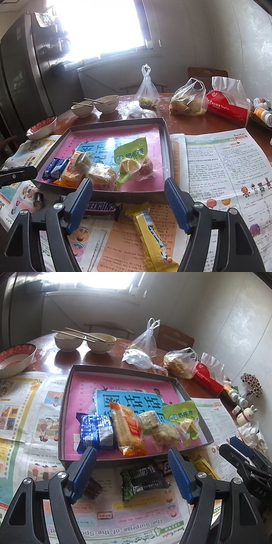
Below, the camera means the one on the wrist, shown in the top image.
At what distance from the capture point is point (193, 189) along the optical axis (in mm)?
196

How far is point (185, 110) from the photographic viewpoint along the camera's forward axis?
0.413 meters

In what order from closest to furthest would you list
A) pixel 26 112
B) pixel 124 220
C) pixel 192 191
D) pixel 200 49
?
1. pixel 124 220
2. pixel 192 191
3. pixel 26 112
4. pixel 200 49

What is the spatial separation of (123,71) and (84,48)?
563 millimetres

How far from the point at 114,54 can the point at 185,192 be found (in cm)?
148.1

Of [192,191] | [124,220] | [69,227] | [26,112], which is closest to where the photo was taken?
[69,227]

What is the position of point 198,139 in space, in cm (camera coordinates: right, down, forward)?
(16.3, 0.7, 31.0)

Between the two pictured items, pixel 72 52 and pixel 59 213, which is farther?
pixel 72 52

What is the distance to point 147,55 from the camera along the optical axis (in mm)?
1121

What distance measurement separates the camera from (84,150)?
320 mm

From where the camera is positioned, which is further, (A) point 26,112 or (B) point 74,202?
(A) point 26,112

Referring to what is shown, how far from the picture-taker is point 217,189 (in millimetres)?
184

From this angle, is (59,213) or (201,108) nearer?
(59,213)

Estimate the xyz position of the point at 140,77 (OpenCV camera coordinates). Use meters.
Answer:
(0.051, -0.614, 1.261)

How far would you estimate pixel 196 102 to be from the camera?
40.6cm

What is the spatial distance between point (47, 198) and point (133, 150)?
0.218 metres

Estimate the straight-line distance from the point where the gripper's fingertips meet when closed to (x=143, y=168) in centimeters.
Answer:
8.3

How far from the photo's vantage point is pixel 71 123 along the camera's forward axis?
0.534 metres

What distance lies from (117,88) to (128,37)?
0.614m

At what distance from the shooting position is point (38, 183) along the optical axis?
7.94 inches

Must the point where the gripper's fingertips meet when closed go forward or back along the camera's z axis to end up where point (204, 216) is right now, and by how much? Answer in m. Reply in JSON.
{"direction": "back", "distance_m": 0.066}

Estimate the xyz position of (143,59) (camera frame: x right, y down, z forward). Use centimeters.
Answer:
(8.5, -78.3, 115.4)

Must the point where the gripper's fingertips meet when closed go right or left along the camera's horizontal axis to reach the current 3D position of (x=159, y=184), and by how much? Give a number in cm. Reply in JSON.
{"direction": "right", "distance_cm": 4.6}

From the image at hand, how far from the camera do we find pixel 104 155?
28.9cm

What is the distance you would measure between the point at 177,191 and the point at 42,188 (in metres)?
0.284

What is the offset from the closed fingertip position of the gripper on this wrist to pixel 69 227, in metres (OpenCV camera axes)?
(-0.034, 0.007, -0.071)

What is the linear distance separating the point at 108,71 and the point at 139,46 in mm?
445
